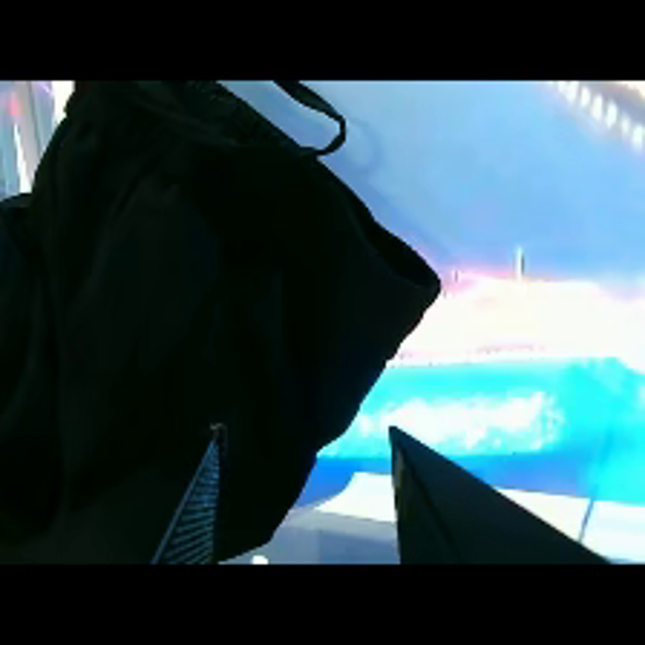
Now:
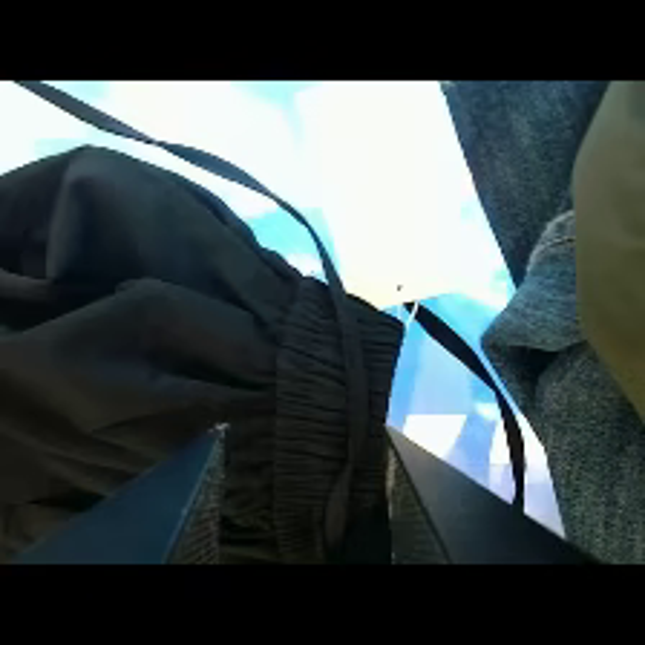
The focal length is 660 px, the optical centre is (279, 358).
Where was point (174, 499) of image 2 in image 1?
on the gripper
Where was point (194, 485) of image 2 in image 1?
on the gripper
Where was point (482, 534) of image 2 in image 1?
on the gripper
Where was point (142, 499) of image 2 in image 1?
on the gripper
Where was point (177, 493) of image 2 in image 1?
on the gripper
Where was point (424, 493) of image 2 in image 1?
on the gripper
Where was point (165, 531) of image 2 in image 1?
on the gripper
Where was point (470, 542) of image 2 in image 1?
on the gripper
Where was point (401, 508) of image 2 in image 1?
on the gripper
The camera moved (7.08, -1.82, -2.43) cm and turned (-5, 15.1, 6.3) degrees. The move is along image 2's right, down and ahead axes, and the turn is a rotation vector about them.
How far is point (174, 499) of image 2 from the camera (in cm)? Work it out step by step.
Match in image 1: it moves with the camera, so can't triangulate
Depth ≈ 12.2 cm
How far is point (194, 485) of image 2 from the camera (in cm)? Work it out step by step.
Match in image 1: it moves with the camera, so can't triangulate
Depth ≈ 12.9 cm
